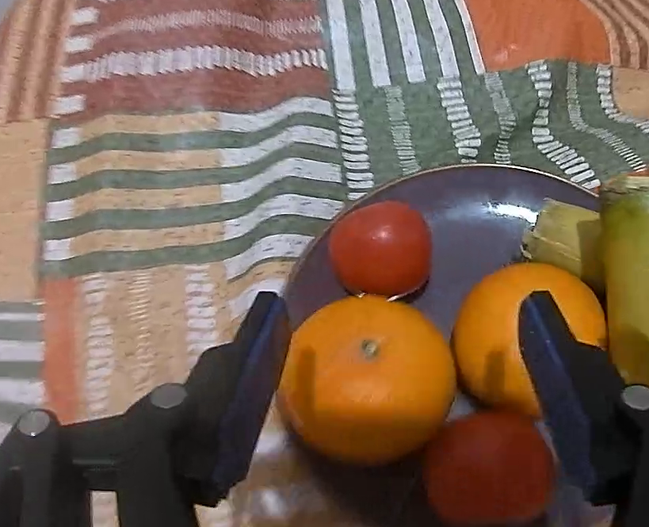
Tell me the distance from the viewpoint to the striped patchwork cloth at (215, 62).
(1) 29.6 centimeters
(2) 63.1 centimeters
1
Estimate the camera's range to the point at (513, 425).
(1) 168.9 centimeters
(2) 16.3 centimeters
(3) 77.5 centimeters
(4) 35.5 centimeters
2
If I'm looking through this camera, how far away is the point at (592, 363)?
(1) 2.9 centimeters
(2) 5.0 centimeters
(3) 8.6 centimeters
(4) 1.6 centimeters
3
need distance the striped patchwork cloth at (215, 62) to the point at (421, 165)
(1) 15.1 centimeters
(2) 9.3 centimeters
1
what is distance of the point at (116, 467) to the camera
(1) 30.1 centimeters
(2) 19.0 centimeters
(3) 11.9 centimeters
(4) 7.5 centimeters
4
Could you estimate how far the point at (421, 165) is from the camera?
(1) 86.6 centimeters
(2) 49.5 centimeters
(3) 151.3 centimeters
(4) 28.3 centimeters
4
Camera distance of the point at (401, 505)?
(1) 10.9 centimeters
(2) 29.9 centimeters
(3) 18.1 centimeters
3
